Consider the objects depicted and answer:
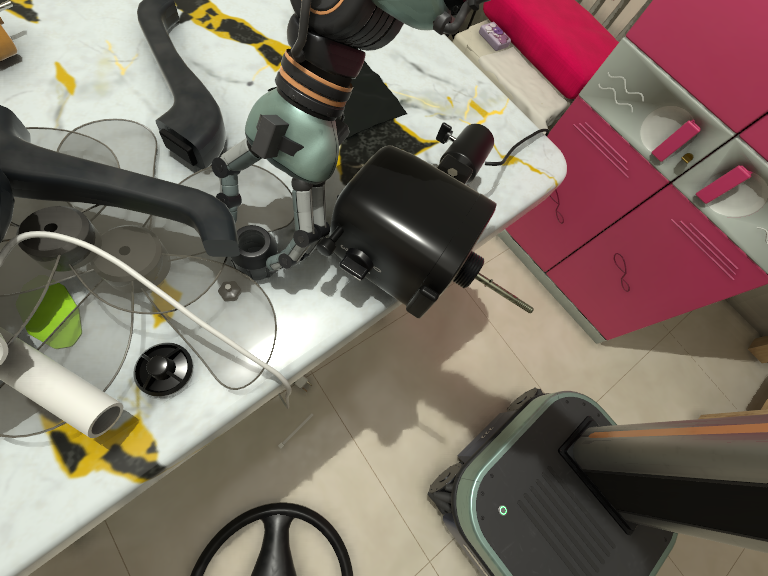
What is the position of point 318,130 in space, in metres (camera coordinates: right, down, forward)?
(-0.055, -0.131, 0.325)

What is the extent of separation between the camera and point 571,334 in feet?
4.413

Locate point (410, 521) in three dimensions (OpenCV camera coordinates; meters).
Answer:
(0.070, 0.621, 1.036)

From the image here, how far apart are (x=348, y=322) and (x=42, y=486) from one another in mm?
301

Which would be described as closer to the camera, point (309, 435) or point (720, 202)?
point (720, 202)

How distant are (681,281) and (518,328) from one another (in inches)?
18.44

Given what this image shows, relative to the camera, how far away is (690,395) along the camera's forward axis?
134.5cm

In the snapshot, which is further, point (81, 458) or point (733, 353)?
point (733, 353)

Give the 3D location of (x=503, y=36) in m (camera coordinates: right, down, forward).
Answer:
(0.348, -0.733, 1.136)

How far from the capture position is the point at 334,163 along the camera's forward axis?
34.7cm

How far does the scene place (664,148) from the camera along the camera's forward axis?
851mm

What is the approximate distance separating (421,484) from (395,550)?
0.169m

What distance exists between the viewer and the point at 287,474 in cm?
102.2

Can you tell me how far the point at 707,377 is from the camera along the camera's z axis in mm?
1386

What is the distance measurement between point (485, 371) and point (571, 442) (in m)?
0.345

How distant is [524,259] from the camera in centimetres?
139.8

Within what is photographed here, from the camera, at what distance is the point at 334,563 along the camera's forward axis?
3.178 feet

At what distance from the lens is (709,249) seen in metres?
0.899

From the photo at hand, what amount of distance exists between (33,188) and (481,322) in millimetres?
1162

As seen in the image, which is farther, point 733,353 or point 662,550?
point 733,353

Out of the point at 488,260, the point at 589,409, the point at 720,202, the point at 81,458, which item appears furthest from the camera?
the point at 488,260

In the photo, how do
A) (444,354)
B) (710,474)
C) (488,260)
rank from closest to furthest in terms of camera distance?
(710,474) < (444,354) < (488,260)

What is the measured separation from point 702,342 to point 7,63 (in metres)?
1.958
